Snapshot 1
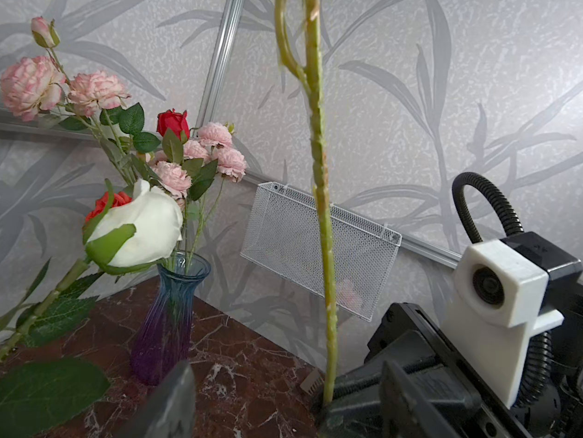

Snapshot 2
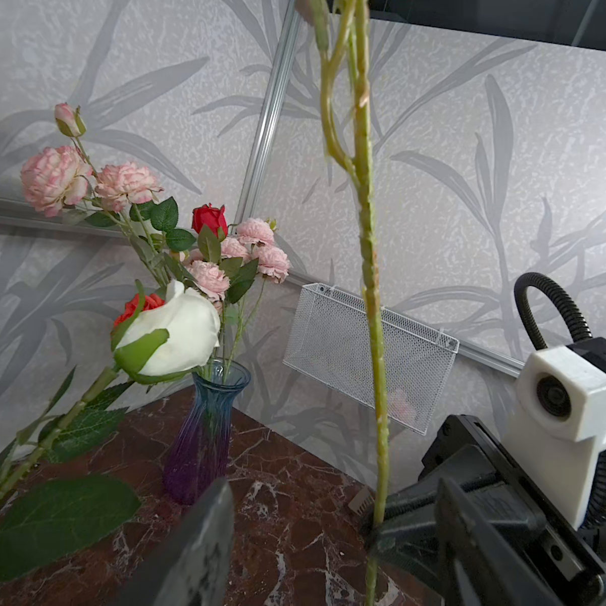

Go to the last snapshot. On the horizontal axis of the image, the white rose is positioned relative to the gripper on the left.
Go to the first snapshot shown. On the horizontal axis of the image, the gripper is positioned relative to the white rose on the right.
